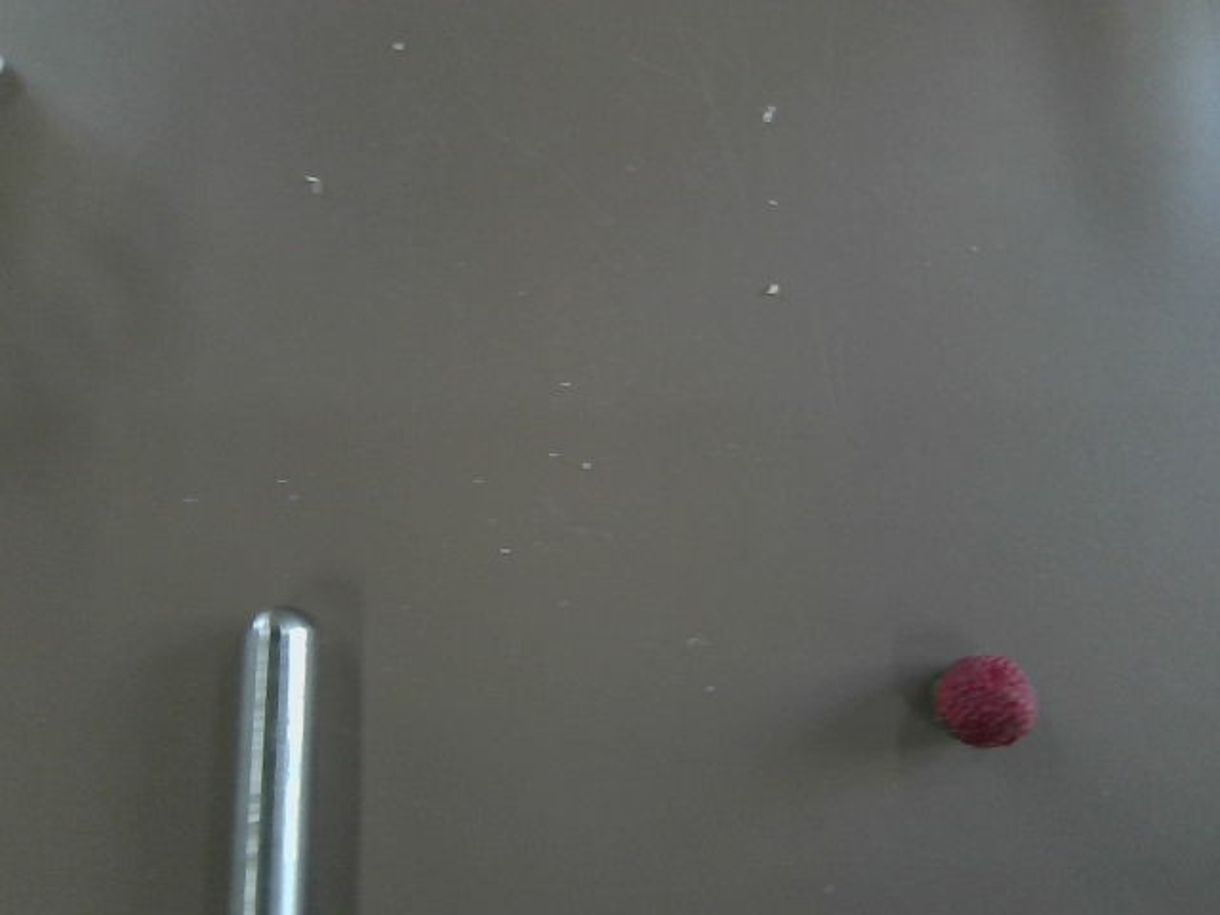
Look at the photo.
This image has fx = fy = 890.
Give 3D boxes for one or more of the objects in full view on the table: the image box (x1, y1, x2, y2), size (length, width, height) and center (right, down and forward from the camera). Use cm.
- dark red ball: [934, 656, 1037, 747], [3.1, 2.8, 2.4], [12.7, 8.3, 30.4] cm

